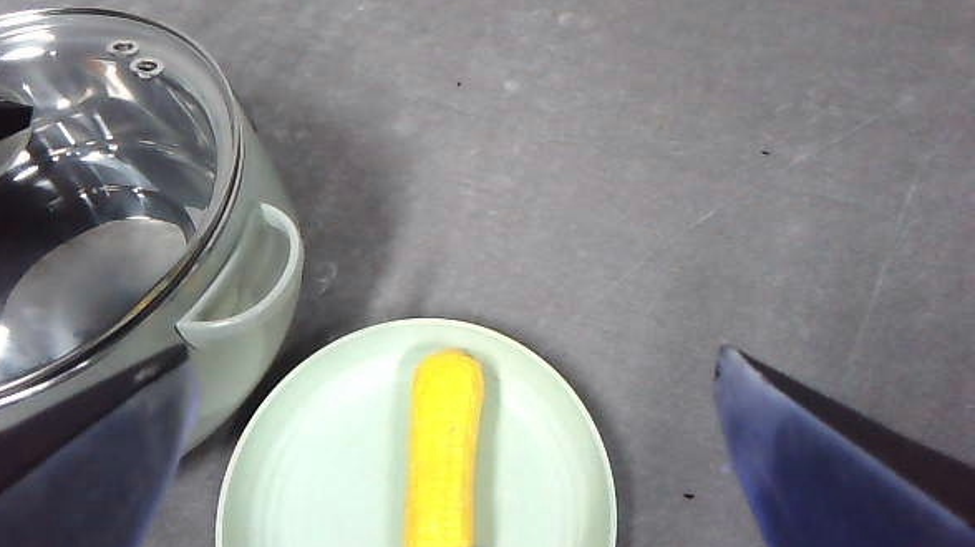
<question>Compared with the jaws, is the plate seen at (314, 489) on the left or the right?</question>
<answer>left</answer>
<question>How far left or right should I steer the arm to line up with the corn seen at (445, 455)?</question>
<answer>0.6 centimeters to the left</answer>
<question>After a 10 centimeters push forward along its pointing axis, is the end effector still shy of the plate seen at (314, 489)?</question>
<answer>yes</answer>
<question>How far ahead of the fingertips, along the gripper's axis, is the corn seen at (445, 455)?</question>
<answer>around 18.9 centimeters</answer>
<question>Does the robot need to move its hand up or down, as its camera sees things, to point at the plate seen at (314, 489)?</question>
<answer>down</answer>
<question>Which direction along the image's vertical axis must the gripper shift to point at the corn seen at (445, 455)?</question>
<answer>down</answer>
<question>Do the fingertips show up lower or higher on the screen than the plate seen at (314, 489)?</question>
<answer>higher</answer>
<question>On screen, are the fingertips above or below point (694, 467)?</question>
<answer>above</answer>
